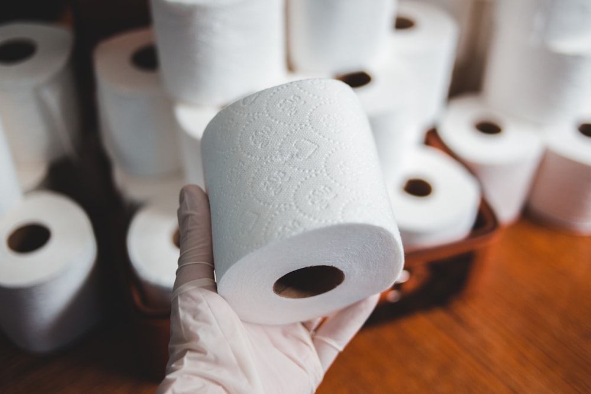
Width-wise, the toilet paper roll seen at 297,203 comes in at 3.9 in.
The cardboard tube hole seen at 308,282 and the toilet paper roll seen at 297,203 sit about 3.5 in from each other.
Judging by eye, the toilet paper roll seen at 297,203 is 17.5 in from the camera.
